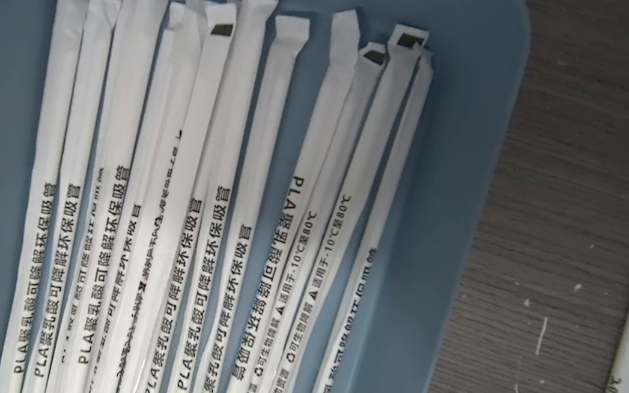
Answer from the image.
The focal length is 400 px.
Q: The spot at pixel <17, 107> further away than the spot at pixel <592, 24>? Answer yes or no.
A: no
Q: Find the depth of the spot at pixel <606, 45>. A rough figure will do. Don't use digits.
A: twenty-one centimetres
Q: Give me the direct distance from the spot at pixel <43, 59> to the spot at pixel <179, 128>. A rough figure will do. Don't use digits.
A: six centimetres
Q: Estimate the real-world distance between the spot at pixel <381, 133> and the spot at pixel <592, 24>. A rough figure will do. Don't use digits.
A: nine centimetres
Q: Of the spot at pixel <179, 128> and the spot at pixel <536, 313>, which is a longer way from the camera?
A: the spot at pixel <536, 313>
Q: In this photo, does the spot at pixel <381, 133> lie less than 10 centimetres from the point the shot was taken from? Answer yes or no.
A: no
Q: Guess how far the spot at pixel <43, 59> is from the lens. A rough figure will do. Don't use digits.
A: fifteen centimetres
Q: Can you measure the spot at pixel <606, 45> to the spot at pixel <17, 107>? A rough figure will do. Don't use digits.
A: twenty-four centimetres
